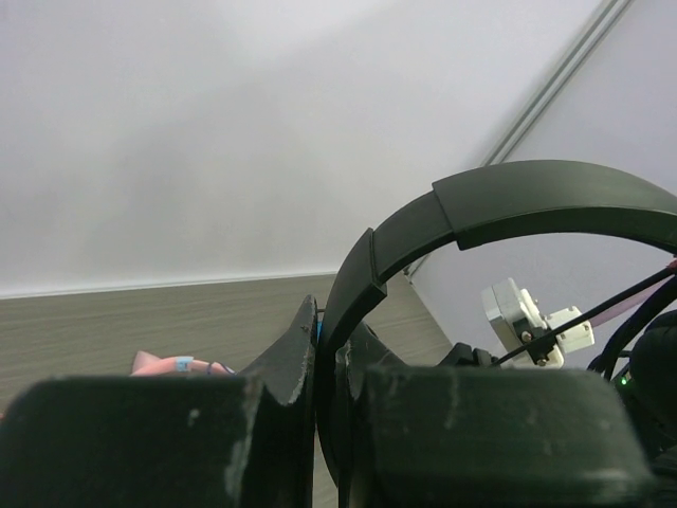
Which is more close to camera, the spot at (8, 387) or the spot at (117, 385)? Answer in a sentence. Of the spot at (8, 387) and the spot at (117, 385), the lower depth value goes to the spot at (117, 385).
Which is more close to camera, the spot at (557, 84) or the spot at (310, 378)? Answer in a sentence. Of the spot at (557, 84) and the spot at (310, 378), the lower depth value goes to the spot at (310, 378).
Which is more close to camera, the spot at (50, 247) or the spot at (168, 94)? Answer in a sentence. Of the spot at (50, 247) and the spot at (168, 94), the lower depth value goes to the spot at (168, 94).
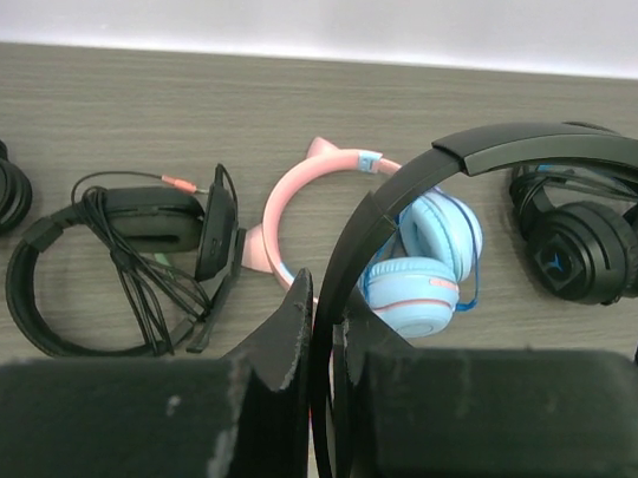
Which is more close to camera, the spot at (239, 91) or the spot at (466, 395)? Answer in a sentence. Of the spot at (239, 91) and the spot at (466, 395), the lower depth value goes to the spot at (466, 395).
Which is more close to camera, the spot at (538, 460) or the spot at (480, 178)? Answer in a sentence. Of the spot at (538, 460) and the spot at (480, 178), the lower depth value goes to the spot at (538, 460).
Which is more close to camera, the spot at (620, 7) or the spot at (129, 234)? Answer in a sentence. Of the spot at (620, 7) and the spot at (129, 234), the lower depth value goes to the spot at (129, 234).
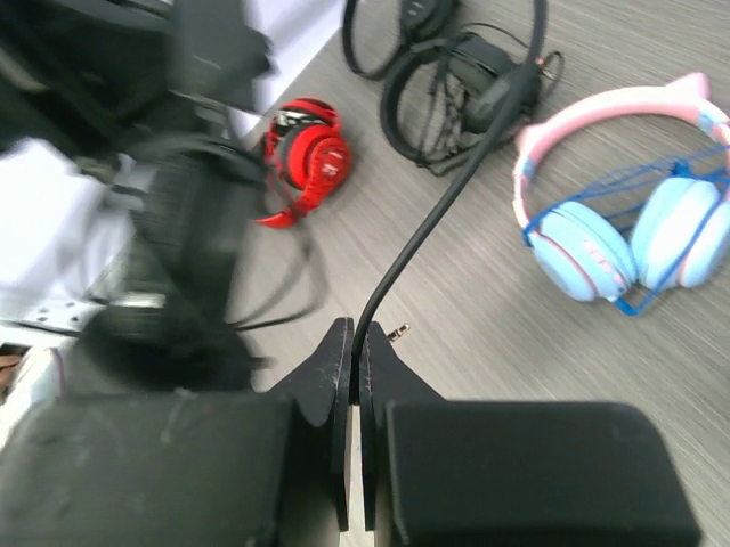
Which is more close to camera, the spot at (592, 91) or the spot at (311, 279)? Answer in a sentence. Of the spot at (592, 91) and the spot at (311, 279), the lower depth value goes to the spot at (592, 91).
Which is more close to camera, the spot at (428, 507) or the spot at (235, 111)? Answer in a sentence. Of the spot at (428, 507) and the spot at (235, 111), the lower depth value goes to the spot at (428, 507).
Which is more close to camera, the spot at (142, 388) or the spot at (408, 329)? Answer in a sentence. Of the spot at (142, 388) and the spot at (408, 329), the lower depth value goes to the spot at (142, 388).
